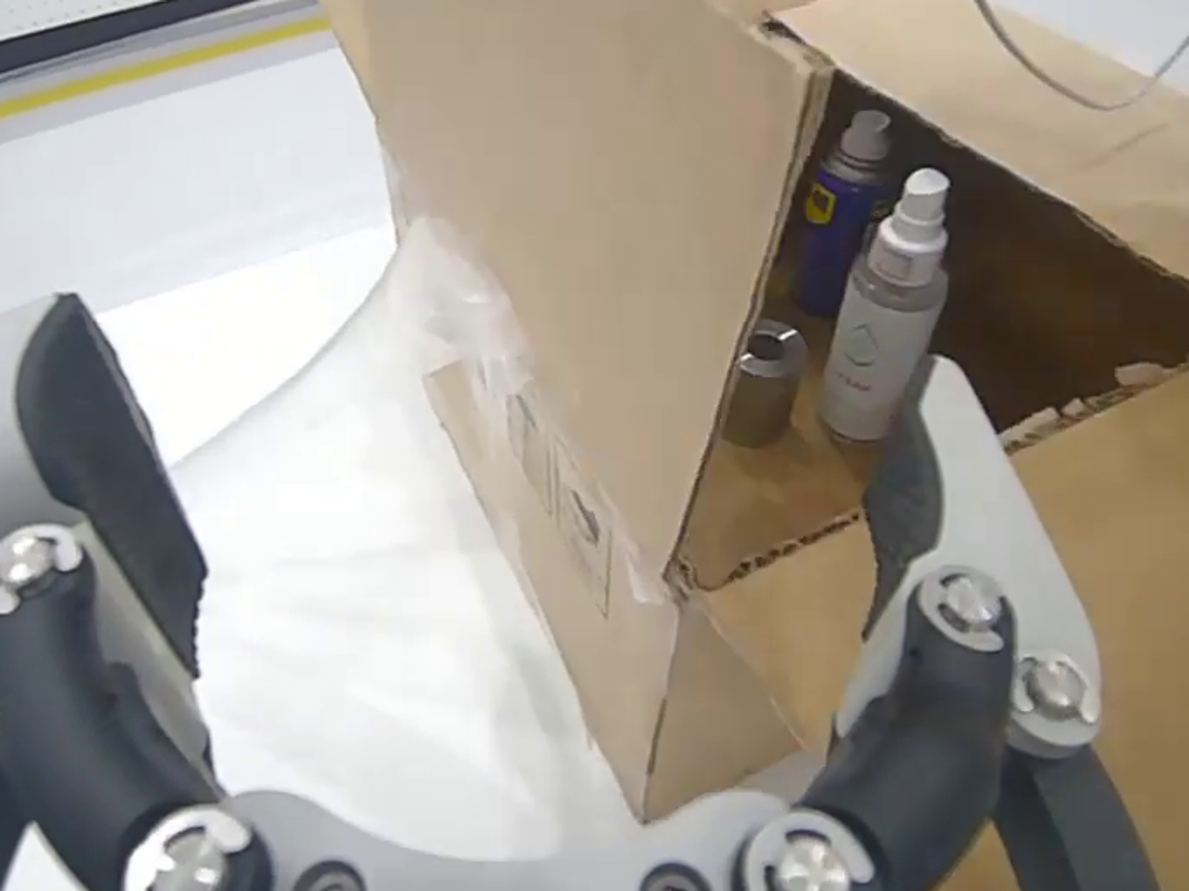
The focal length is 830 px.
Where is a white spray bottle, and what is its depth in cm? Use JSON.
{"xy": [892, 310], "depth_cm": 34.0}
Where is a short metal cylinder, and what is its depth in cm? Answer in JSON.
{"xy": [771, 384], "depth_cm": 37.2}
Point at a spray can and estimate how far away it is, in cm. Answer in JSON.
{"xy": [848, 189], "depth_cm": 40.3}
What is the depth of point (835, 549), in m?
0.182
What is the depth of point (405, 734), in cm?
31.9
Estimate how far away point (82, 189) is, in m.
1.829
